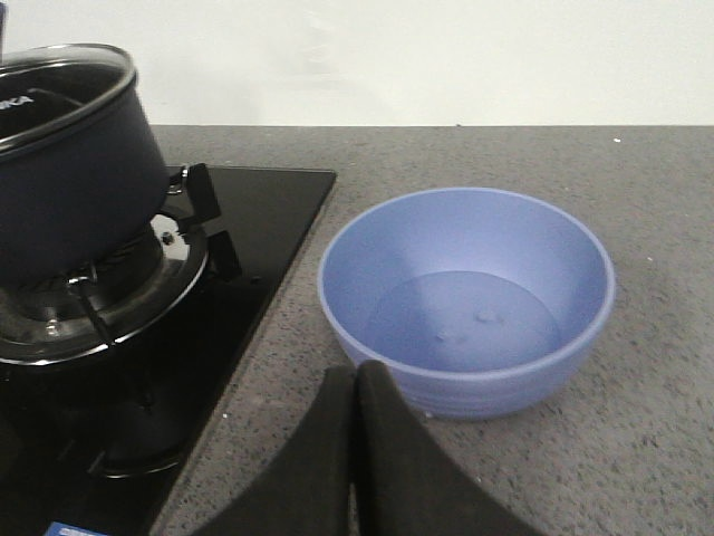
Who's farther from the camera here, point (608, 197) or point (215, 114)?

point (215, 114)

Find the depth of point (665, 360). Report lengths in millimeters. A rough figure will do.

307

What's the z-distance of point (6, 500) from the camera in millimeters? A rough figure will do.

286

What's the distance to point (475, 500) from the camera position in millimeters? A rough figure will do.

67

